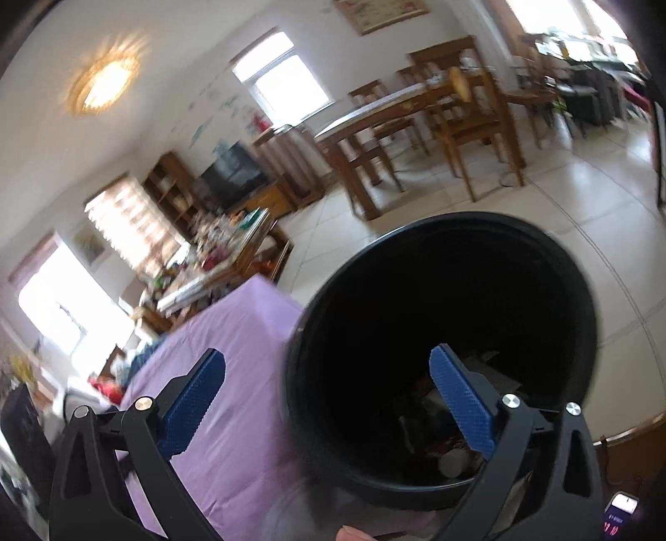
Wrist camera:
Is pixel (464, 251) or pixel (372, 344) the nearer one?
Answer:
pixel (464, 251)
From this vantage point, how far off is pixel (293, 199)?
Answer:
approx. 310.4 centimetres
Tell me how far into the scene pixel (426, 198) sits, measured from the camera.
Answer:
approx. 169.6 centimetres
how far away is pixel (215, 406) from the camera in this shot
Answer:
approx. 24.7 centimetres
